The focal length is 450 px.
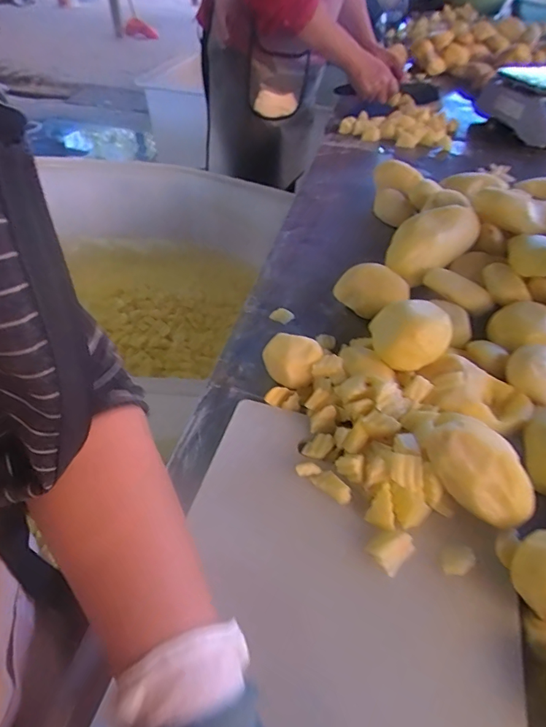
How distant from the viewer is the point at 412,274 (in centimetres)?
54.3

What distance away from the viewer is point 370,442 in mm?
389

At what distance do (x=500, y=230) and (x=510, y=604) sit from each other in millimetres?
457

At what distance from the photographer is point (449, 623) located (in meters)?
0.308

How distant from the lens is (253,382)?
0.476m

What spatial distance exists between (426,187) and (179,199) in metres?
0.781

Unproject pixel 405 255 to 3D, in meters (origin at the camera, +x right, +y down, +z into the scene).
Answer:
(0.161, -0.131, 0.542)

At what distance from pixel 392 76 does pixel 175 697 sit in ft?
4.060

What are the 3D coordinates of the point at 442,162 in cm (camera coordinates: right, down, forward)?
(32.9, -39.2, 86.8)

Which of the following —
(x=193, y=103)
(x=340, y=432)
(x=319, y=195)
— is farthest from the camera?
(x=193, y=103)

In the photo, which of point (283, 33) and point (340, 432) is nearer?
point (340, 432)

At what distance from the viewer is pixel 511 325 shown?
1.574 feet

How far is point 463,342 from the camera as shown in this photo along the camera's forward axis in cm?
48.6

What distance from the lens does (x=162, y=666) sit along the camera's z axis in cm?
20.2

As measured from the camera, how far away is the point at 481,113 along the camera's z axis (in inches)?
39.30

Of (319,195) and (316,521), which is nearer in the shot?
(316,521)

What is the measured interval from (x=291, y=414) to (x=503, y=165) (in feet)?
2.316

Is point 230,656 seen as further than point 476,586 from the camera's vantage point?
No

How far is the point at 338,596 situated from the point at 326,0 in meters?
1.204

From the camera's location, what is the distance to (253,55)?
1.004 meters

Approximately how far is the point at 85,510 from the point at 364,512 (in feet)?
0.731

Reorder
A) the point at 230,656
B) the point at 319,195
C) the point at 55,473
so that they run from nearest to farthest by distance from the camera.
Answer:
the point at 55,473 → the point at 230,656 → the point at 319,195

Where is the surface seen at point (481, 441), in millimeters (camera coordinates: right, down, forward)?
(160, 59, 341)
